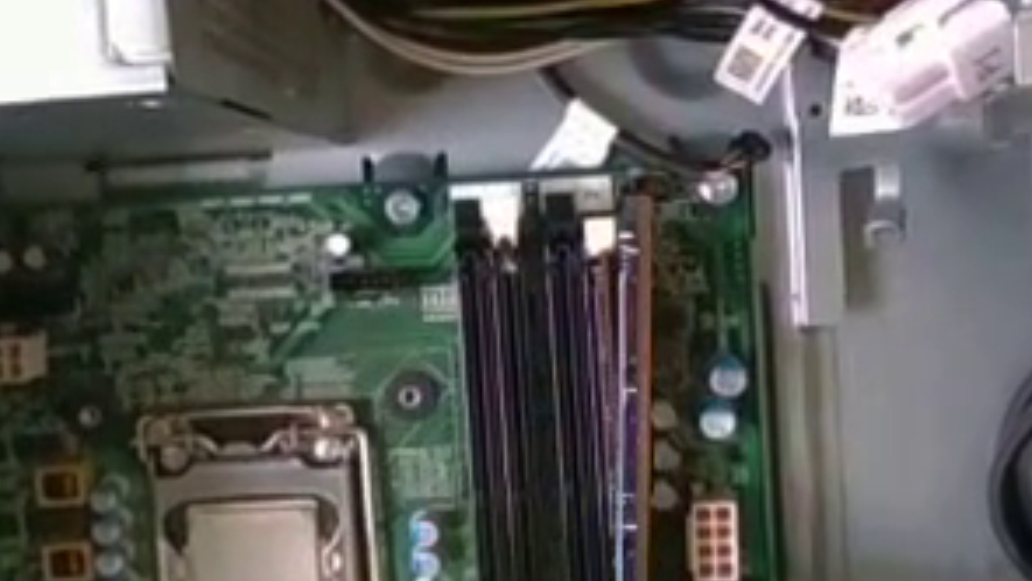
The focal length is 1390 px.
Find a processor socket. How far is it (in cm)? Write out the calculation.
Position in the image: (264, 495)
Edge pixels: (158, 571), (381, 542)
Apparent span = √((381 - 158)² + (571 - 542)²) = 225 px
Actual span ≈ 5.2 cm
Distance from the camera = focal length · actual span / apparent span = 1390 · 5.2 / 225 = 32.1 cm
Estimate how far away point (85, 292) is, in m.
0.321
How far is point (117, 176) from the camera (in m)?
0.323
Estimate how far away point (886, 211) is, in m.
0.299
